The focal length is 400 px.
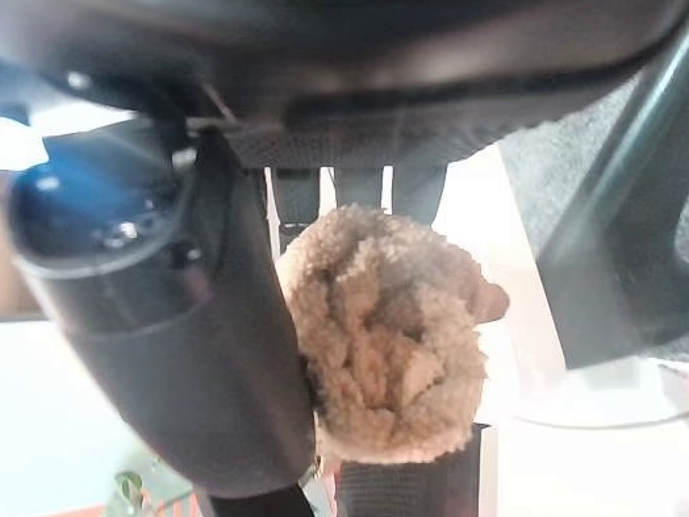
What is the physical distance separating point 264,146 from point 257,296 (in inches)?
1.03

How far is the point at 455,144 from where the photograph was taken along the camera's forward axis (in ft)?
0.23

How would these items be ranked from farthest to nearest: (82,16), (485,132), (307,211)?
(307,211) > (485,132) > (82,16)

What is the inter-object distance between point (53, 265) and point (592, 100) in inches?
2.95

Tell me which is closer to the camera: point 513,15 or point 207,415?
point 513,15

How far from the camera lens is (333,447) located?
0.09 metres

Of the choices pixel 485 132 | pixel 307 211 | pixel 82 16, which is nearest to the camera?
pixel 82 16

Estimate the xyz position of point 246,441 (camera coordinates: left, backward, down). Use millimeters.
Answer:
(20, -79, 38)

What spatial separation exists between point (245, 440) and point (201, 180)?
5.4 cm

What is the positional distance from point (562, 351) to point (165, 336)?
389 mm

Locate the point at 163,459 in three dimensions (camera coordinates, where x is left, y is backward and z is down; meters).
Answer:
(0.037, -0.076, 0.041)

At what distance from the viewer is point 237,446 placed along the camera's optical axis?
7.9 centimetres

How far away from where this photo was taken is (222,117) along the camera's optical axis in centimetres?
5.6

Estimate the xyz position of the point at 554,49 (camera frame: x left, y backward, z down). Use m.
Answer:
(-0.025, -0.050, -0.025)

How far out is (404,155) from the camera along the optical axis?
0.08m

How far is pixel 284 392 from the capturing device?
83 mm

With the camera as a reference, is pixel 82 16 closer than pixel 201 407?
Yes

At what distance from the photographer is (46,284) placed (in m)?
0.05

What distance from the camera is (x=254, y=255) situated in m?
0.07

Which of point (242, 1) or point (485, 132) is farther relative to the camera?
point (485, 132)

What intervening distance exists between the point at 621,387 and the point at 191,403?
1.262 feet

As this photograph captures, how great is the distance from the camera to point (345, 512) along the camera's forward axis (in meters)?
0.18
